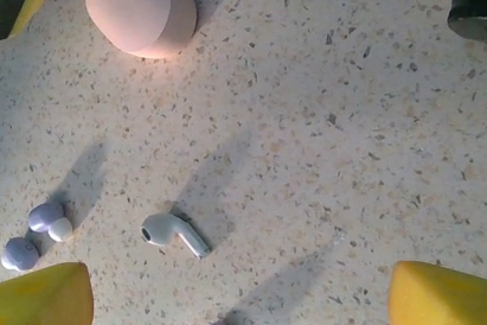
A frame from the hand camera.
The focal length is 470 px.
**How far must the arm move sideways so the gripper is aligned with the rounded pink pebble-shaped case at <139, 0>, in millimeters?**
43 mm left

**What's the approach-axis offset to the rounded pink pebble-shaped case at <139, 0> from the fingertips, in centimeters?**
~13.7 cm

